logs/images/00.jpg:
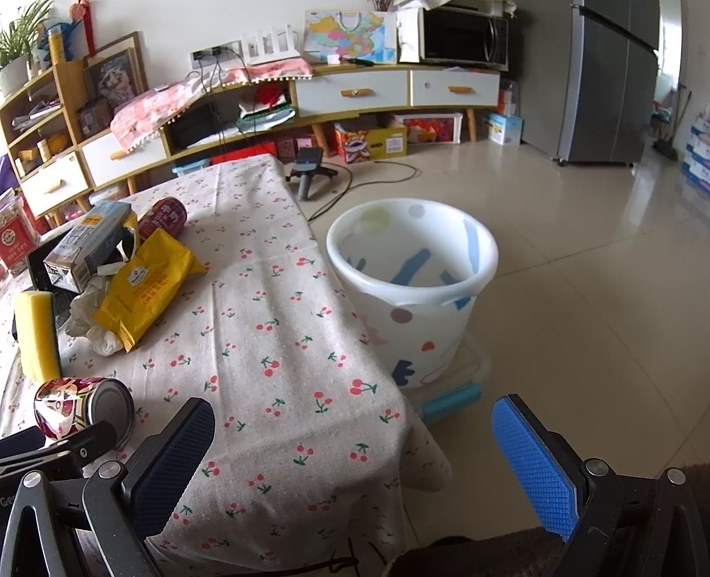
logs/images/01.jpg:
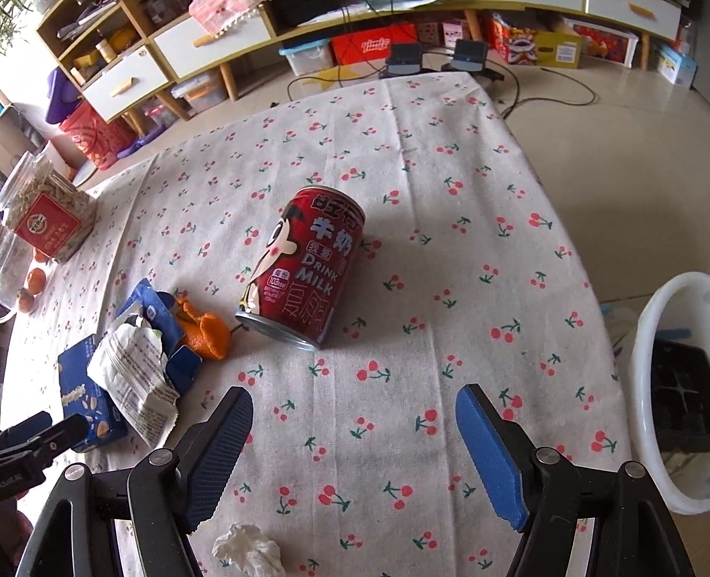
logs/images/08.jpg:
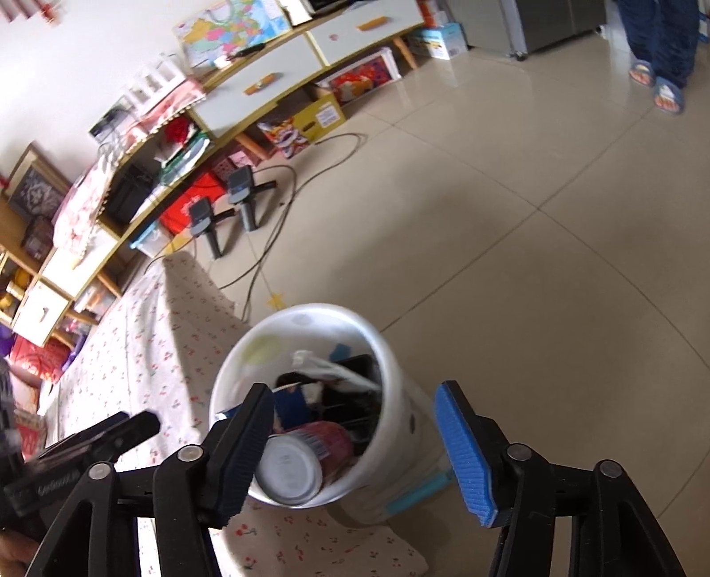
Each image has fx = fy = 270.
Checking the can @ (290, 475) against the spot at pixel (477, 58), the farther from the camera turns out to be the spot at pixel (477, 58).
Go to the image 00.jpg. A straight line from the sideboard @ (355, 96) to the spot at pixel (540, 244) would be 89.2 centimeters long.
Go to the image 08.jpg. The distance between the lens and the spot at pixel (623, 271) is 44.8 centimeters.
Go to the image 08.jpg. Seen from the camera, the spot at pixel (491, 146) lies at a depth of 74.0 centimeters.
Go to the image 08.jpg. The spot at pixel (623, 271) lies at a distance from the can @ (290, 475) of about 64.3 centimeters.
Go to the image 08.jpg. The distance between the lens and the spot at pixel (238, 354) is 31.3 centimeters.
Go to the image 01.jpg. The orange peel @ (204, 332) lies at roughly 18.0 centimeters from the camera.
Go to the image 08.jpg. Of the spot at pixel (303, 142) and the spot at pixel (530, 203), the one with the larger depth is the spot at pixel (303, 142).
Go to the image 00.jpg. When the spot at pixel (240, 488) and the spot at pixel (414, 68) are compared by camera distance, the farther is the spot at pixel (414, 68).
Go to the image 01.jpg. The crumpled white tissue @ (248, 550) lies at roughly 13.1 centimeters from the camera.
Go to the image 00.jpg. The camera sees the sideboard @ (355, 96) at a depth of 108.9 centimeters.
